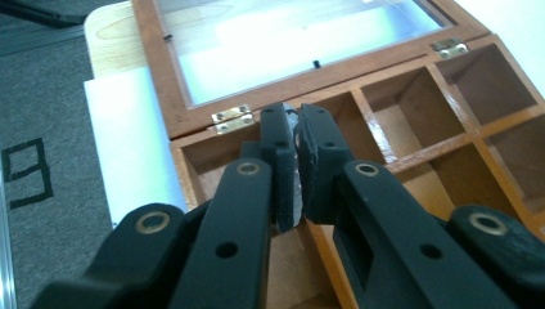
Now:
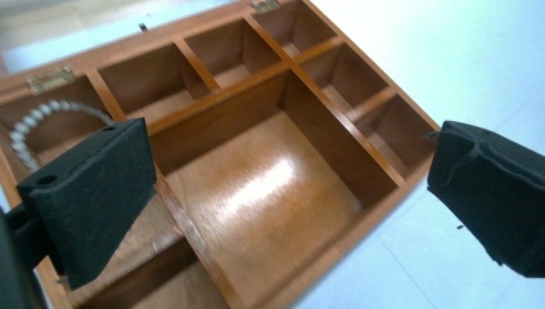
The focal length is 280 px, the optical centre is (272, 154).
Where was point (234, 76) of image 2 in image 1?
[387, 119]
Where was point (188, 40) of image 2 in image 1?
[363, 89]
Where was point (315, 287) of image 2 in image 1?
out of view
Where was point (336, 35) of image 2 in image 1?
[534, 103]
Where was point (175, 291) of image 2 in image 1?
out of view
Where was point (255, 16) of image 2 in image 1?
[438, 63]
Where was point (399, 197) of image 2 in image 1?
out of view
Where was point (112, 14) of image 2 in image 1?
[264, 17]
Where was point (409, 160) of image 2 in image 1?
out of view
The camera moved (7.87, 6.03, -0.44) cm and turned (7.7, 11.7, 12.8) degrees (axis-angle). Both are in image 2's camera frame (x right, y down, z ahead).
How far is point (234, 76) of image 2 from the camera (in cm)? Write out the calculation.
Same point in image 1: (387, 119)
Lens distortion: small
Without the rotation = (387, 119) rotated by (-7.7, -11.7, -12.8) degrees = (318, 141)
Shift in x = 318 − 234 = 84 px
Pixels from centre = 318 − 272 = 46 px
Depth = (focal length × move right − pixels from centre × move ahead) ÷ shift = (280 × 7.87 − 46 × (-0.44)) ÷ 84 = (2203.6 − (-20.24)) ÷ 84 = 2223.84 ÷ 84 = 26.5 cm
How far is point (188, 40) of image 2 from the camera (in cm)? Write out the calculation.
Same point in image 1: (363, 89)
Lens distortion: small
Without the rotation = (363, 89) rotated by (-7.7, -11.7, -12.8) degrees = (291, 118)
Shift in x = 291 − 188 = 103 px
Pixels from centre = 291 − 272 = 19 px
Depth = (focal length × move right − pixels from centre × move ahead) ÷ shift = (280 × 7.87 − 19 × (-0.44)) ÷ 103 = (2203.6 − (-8.36)) ÷ 103 = 2211.96 ÷ 103 = 21.5 cm
